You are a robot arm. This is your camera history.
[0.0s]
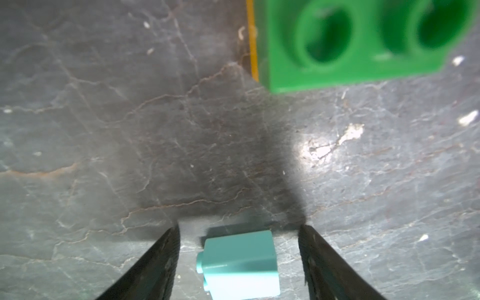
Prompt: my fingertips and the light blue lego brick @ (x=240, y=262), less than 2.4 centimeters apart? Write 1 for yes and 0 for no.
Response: 1

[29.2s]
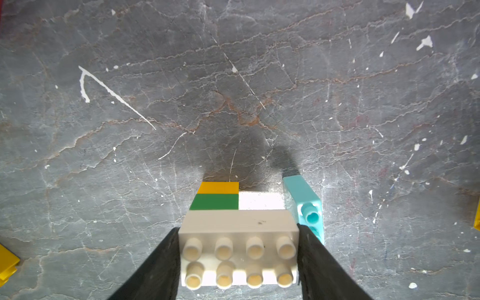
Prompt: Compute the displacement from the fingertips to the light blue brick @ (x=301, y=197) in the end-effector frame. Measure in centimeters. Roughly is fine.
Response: right: 4 centimeters, up: 1 centimeter, forward: 2 centimeters

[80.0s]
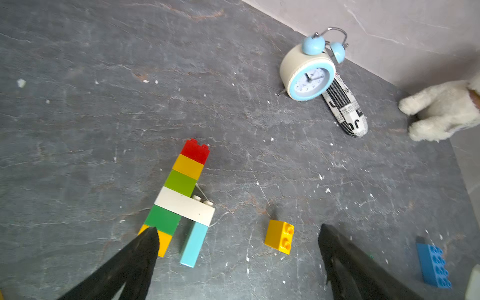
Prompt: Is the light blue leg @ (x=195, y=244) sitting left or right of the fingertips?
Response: left

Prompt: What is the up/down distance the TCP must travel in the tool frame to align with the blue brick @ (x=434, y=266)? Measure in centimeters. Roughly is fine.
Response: down: 24 centimeters

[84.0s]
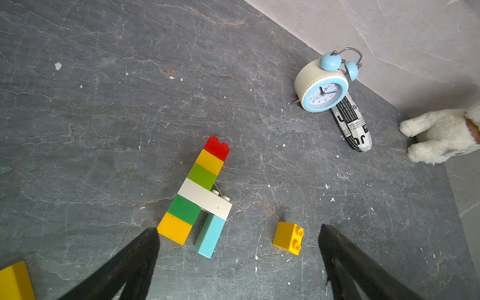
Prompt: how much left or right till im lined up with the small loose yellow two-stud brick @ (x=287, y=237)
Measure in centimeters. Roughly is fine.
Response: right: 6 centimeters

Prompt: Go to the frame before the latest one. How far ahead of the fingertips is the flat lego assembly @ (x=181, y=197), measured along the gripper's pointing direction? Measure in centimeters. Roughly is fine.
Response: 8 centimeters

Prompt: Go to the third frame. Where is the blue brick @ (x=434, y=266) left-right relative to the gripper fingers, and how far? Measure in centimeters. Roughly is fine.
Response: right: 35 centimeters

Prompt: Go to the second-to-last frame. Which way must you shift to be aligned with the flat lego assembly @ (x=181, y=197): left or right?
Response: left

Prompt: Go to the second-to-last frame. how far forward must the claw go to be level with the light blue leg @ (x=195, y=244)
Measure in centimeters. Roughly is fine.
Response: 5 centimeters

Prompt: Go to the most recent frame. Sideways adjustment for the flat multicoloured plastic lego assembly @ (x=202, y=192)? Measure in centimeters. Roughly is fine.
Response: left: 4 centimeters

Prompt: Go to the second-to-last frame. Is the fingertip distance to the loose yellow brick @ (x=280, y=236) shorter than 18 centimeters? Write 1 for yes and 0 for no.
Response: 1

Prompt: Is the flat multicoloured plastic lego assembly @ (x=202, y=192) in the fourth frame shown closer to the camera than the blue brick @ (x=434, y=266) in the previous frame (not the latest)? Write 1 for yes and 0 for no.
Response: 1

